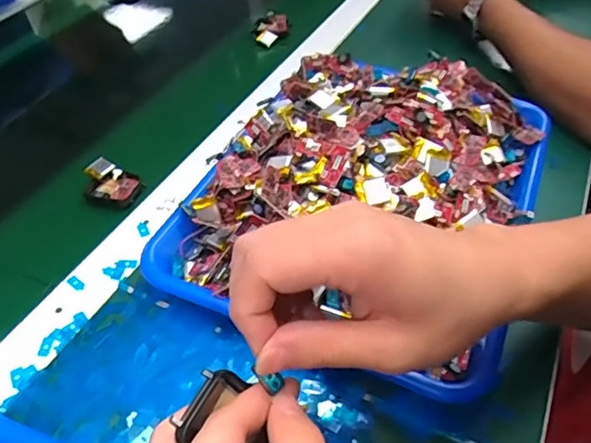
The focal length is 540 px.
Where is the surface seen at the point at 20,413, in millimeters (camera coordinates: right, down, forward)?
(-168, 117, 328)

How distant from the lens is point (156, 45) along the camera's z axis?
53.25 inches

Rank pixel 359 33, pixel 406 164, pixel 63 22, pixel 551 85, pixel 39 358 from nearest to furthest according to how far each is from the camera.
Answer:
1. pixel 39 358
2. pixel 406 164
3. pixel 551 85
4. pixel 359 33
5. pixel 63 22

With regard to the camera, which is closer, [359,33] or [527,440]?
[527,440]

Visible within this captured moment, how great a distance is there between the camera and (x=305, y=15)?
1018mm

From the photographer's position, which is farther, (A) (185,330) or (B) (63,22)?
(B) (63,22)

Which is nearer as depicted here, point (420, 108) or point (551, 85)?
point (420, 108)

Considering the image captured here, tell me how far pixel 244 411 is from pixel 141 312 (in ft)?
0.624

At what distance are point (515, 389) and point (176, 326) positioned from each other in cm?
22.7

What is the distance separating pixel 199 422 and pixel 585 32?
810 millimetres

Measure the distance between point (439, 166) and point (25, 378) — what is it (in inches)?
12.73

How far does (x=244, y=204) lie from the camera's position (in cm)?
40.4

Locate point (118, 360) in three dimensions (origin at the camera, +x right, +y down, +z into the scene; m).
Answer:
(-0.116, 0.091, 0.353)

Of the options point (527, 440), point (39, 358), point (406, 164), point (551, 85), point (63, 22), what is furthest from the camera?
point (63, 22)

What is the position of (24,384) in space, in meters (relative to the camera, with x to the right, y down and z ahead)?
(-0.172, 0.104, 0.342)

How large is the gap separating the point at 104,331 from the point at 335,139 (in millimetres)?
214

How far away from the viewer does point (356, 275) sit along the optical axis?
0.206 meters

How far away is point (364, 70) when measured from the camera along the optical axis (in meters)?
0.501

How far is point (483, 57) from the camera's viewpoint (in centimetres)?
65.6

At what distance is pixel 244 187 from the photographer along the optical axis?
396mm

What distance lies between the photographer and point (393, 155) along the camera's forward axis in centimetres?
40.0

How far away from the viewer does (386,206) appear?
37.0cm
